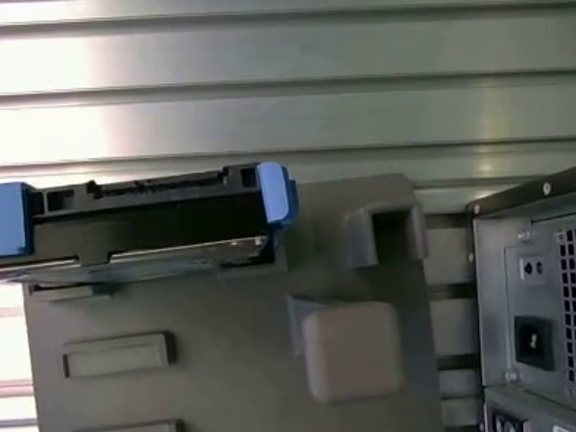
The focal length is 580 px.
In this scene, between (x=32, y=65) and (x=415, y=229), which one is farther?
(x=32, y=65)

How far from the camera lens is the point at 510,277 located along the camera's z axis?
12.28 inches

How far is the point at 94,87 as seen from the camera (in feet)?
1.06

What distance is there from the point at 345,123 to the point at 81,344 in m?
0.19

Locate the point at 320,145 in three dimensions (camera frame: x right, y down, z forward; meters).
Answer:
(0.018, -0.039, 0.331)

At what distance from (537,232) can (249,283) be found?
0.477 feet

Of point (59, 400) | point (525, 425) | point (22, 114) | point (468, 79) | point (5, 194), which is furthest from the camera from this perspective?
point (468, 79)

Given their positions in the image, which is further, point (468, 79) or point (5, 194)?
point (468, 79)

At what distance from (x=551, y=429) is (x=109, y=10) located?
1.014 feet

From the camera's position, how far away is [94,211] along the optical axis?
16.3 cm

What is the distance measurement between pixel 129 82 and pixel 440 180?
0.18 m

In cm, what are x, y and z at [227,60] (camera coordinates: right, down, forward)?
(-3.4, -8.7, 33.3)

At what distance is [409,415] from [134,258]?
0.21 metres

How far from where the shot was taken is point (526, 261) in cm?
29.7

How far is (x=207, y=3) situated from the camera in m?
0.34

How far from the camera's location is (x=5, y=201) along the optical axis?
15.7 cm

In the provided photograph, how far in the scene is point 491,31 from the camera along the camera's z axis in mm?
348

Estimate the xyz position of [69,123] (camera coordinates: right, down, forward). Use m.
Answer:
(-0.122, -0.051, 0.321)

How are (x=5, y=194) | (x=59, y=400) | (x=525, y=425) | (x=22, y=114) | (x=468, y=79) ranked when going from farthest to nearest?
1. (x=468, y=79)
2. (x=22, y=114)
3. (x=59, y=400)
4. (x=525, y=425)
5. (x=5, y=194)

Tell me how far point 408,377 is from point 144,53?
9.14 inches

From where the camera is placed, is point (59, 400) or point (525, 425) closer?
point (525, 425)

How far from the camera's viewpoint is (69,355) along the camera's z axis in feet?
0.95

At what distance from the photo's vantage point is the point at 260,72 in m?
0.33
